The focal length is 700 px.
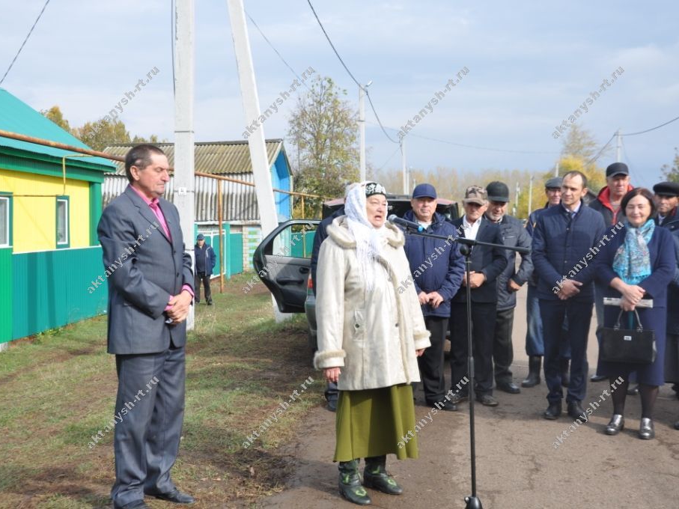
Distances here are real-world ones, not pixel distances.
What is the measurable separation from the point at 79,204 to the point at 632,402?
1383cm

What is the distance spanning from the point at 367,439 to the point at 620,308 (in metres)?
2.71

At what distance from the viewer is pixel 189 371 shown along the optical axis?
8.09 metres

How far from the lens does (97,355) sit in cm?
946

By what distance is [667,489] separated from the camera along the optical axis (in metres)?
4.54

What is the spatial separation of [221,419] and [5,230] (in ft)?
31.4

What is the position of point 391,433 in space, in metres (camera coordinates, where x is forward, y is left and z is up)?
(4.39, -0.32, -1.13)

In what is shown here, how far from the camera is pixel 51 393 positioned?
7230 mm

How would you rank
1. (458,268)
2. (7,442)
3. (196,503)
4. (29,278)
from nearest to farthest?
(196,503) < (7,442) < (458,268) < (29,278)

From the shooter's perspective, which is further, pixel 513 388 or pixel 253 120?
pixel 253 120

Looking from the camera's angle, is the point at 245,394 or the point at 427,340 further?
the point at 245,394

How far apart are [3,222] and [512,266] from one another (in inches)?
407

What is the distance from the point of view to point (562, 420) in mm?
6241

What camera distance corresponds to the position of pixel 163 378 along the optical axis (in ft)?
14.0

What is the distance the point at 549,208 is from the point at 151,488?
13.9 feet

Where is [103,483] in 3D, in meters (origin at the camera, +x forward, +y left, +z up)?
(4.59, 1.53, -1.49)

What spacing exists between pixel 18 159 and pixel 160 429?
11228 mm

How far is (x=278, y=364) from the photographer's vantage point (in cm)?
861

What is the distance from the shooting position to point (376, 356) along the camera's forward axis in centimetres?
433

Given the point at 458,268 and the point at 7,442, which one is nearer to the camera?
the point at 7,442

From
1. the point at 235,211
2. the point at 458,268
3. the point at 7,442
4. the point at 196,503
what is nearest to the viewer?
the point at 196,503

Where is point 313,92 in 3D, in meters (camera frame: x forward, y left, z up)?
(35.92, 1.34, 8.30)

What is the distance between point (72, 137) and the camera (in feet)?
63.2
